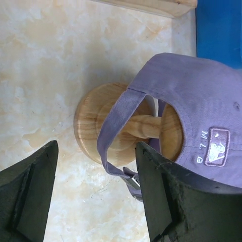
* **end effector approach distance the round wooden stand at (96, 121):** 13.5 cm.
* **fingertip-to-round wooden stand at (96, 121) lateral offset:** Left: 0.2 cm.
